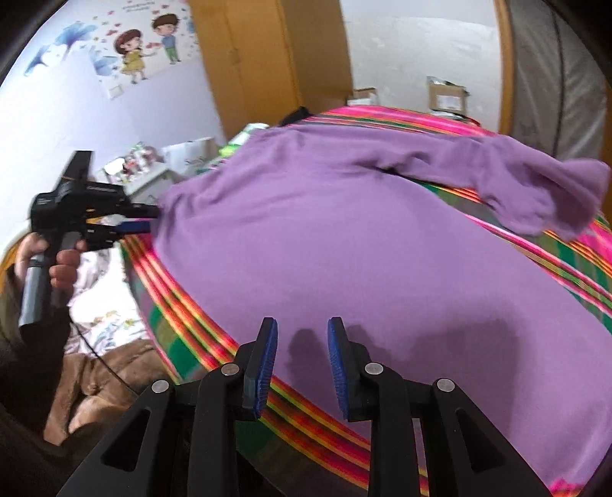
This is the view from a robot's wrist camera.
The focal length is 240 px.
Tell me: the point at x=147, y=410 or the purple shirt located at x=344, y=245, which is nearer the camera?
Answer:
The point at x=147, y=410.
What is the depth value of the point at x=227, y=236? Measure in metres. A rough figure will do.
Answer:
0.23 meters.
Check the photo: how much farther is the point at x=229, y=319 than the point at x=292, y=387? Measure in metres. A rough figure will do.
Answer:
0.04 meters.
how far away is the point at x=246, y=164 from the camera in this shot
Measure in metres. A rough figure will do.
Answer:
0.33 meters.
